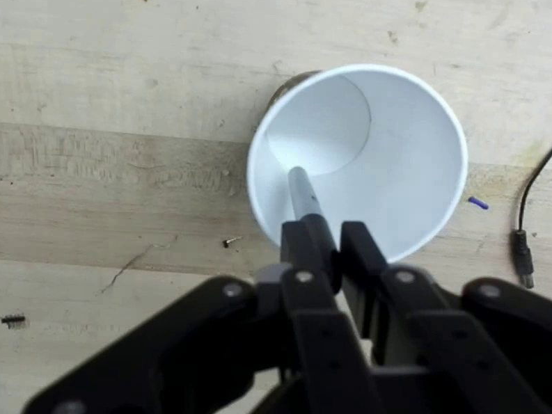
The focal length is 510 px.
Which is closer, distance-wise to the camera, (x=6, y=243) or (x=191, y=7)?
(x=191, y=7)

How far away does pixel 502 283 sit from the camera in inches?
5.01

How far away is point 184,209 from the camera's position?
323 mm

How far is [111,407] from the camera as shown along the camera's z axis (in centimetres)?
8.3

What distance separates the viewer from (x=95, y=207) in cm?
31.6

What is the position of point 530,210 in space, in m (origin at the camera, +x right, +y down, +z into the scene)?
(0.164, 0.002, 0.346)

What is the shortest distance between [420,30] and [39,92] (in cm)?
22.3

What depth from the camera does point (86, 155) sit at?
0.304 m

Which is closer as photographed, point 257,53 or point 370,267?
point 370,267

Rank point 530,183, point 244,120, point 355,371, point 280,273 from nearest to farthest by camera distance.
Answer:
1. point 355,371
2. point 280,273
3. point 244,120
4. point 530,183

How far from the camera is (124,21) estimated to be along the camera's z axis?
0.917 feet

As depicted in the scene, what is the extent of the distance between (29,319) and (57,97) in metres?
0.157

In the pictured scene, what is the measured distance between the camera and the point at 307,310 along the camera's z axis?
0.109 m

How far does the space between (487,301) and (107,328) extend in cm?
28.9

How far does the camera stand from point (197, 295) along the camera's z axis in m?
0.117

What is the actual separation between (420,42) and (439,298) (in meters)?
0.217

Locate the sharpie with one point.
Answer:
(301, 191)

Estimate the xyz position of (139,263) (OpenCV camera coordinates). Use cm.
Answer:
(-9.1, 3.8, 33.3)
